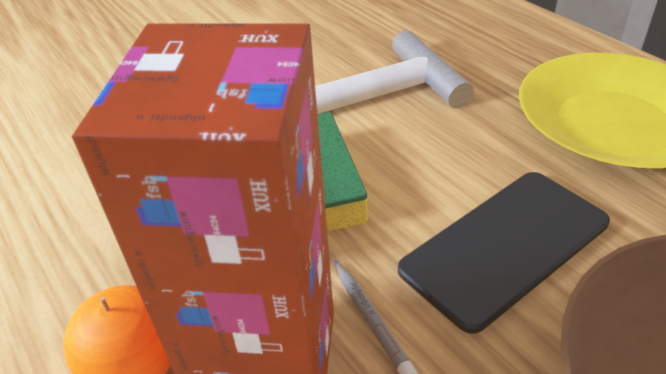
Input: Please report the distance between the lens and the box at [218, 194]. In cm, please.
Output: around 21.8 cm
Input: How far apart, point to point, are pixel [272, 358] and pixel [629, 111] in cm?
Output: around 40.9 cm
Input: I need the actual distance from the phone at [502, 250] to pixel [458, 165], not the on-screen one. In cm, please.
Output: around 10.2 cm
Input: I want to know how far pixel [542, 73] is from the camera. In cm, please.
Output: around 55.8 cm
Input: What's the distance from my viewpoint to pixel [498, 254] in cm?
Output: around 41.6 cm
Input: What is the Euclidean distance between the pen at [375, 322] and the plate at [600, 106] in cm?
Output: around 31.2 cm
